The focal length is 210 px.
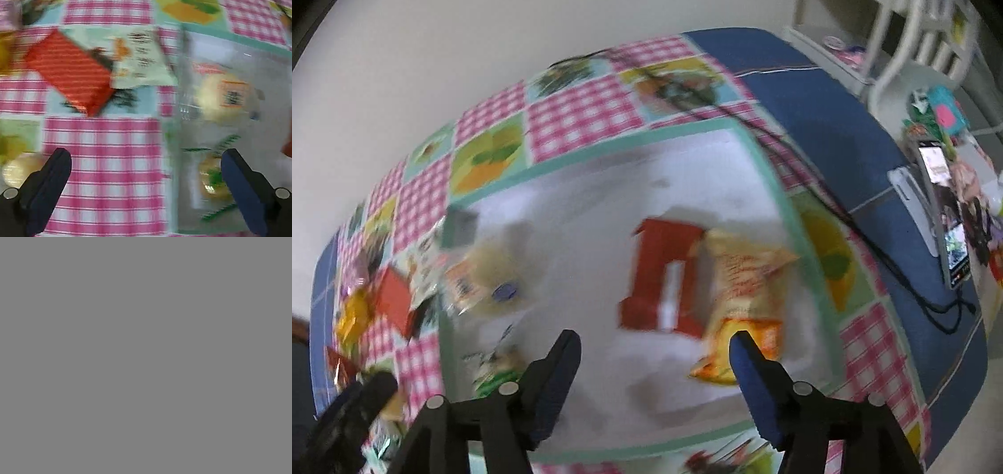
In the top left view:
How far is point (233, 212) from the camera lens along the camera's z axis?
0.645ft

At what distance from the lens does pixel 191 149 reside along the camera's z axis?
0.21 m

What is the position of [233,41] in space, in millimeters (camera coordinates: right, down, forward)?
(117, -99, 246)

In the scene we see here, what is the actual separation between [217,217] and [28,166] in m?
0.19

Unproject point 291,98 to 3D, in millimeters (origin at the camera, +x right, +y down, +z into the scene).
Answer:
(216, -23, 254)

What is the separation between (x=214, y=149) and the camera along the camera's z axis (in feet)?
0.71

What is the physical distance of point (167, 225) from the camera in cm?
18.7

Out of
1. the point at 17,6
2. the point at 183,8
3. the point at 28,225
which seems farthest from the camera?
the point at 183,8

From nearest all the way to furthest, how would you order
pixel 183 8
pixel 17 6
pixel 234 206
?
pixel 234 206 → pixel 17 6 → pixel 183 8

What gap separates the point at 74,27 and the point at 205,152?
0.22 meters

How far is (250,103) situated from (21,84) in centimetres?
25.1

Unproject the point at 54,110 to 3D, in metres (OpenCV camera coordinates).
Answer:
(-0.097, -0.006, 0.206)

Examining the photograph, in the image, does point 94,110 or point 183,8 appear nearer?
point 94,110

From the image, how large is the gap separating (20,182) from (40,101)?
9.3 cm

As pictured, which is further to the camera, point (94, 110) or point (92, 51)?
point (92, 51)

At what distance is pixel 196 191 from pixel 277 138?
0.13 metres

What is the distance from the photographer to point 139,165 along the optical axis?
20.2 cm

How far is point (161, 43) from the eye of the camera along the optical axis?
0.814 feet

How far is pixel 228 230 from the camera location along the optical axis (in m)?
0.17

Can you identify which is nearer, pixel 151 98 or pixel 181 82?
pixel 181 82

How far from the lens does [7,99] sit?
0.656ft

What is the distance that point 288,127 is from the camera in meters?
0.24

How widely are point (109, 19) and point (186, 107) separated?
151mm
